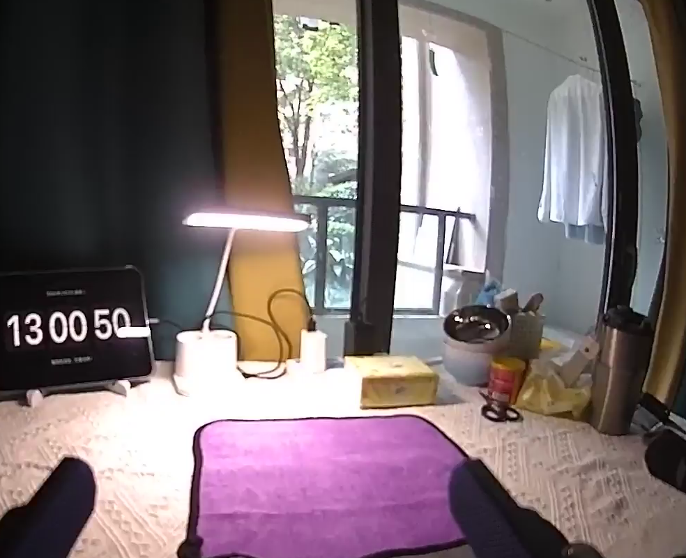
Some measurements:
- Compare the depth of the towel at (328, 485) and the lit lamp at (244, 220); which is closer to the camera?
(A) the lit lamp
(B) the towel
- B
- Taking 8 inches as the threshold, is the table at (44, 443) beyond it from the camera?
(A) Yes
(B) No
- A
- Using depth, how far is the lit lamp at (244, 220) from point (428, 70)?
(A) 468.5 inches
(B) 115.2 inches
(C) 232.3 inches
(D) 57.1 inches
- B
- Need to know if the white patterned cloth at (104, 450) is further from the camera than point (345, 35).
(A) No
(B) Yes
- A
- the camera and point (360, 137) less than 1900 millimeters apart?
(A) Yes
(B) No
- A
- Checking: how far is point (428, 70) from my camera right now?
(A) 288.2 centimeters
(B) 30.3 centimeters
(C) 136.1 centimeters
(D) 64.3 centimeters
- A
